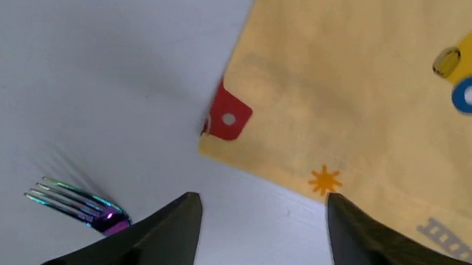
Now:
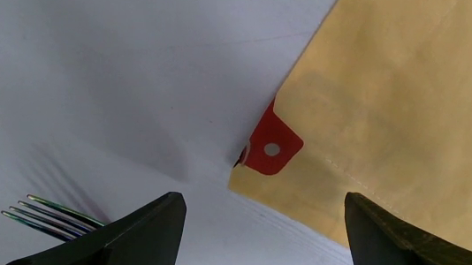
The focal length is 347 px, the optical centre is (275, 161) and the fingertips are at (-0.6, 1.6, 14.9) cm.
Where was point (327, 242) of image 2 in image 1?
[288, 194]
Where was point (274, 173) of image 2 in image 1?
[234, 138]
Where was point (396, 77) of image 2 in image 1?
[311, 47]
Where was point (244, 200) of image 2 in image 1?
[212, 162]
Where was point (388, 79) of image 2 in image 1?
[305, 50]
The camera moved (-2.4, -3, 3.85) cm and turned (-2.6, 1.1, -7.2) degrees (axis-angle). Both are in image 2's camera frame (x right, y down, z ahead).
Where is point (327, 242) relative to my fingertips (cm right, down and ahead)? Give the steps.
In image 1: (288, 194)
Lens distortion: small
Without the rotation = (288, 194) rotated by (2.6, -1.1, 7.2) degrees = (278, 179)
Parallax in y = 179 − 242 = -63 px
Pixels from centre = 179 − 161 = 18 px
Depth = (focal length × move down − pixels from centre × move ahead) / parallax = (347 × (-3) − 18 × 3.85) / (-63) = (-1041 − 69.3) / (-63) = -1110.3 / (-63) = 17.6 cm
Right of the camera = (x − centre x) × depth / focal length = (327 − 275) × 17.6 / 347 = 2.6 cm
Down from the camera = (y − centre y) × depth / focal length = (242 − 161) × 17.6 / 347 = 4.1 cm
Offset = (right, down, depth) − fingertips = (2.6, 4.1, 17.6) − (-0.6, 1.6, 14.9) = (3.2, 2.5, 2.7) cm
Would closing now pinch that exact spot? no
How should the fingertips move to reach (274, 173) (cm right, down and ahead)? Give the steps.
In image 1: (234, 138)
Lens distortion: small
Without the rotation = (234, 138) rotated by (2.6, -1.1, 7.2) degrees = (231, 117)
Parallax in y = 117 − 173 = -56 px
Pixels from centre = 117 − 161 = -44 px
Depth = (focal length × move down − pixels from centre × move ahead) / parallax = (347 × (-3) − (-44) × 3.85) / (-56) = (-1041 − (-169.4)) / (-56) = -871.6 / (-56) = 15.6 cm
Right of the camera = (x − centre x) × depth / focal length = (274 − 275) × 15.6 / 347 = 0.0 cm
Down from the camera = (y − centre y) × depth / focal length = (173 − 161) × 15.6 / 347 = 0.5 cm
Offset = (right, down, depth) − fingertips = (0.0, 0.5, 15.6) − (-0.6, 1.6, 14.9) = (0.6, -1.1, 0.7) cm
Would closing now pinch that exact spot? maybe
